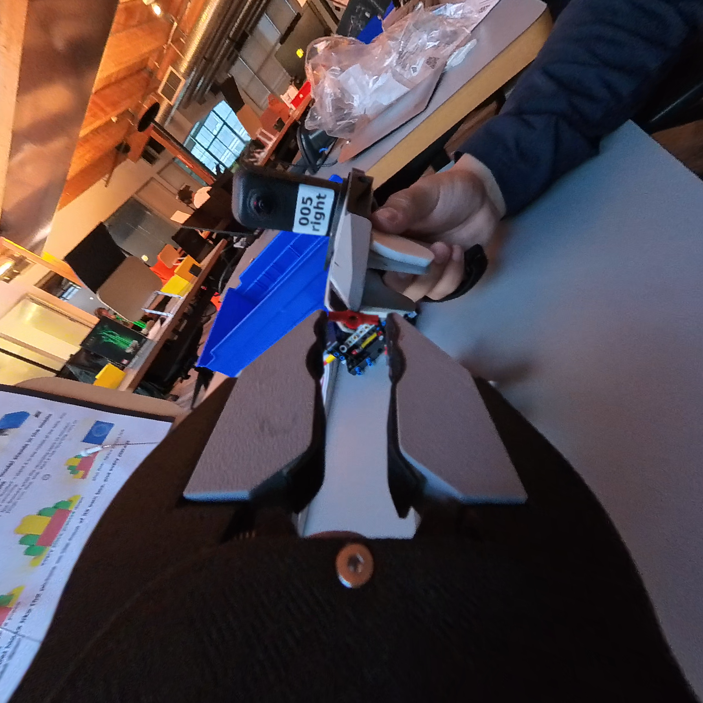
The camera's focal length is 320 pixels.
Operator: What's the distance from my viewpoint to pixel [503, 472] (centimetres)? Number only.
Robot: 6.8
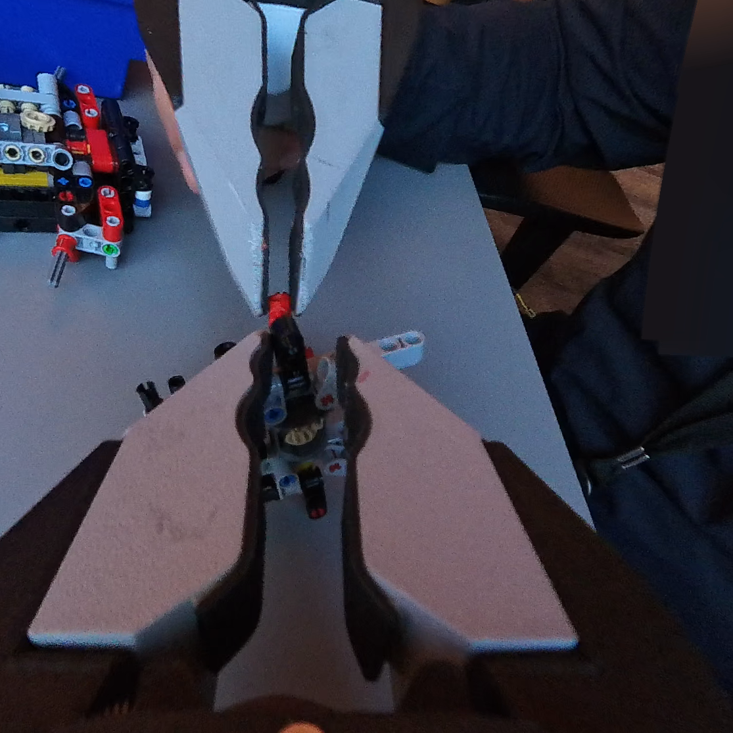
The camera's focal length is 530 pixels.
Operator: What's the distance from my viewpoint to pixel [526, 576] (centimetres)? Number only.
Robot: 7.3
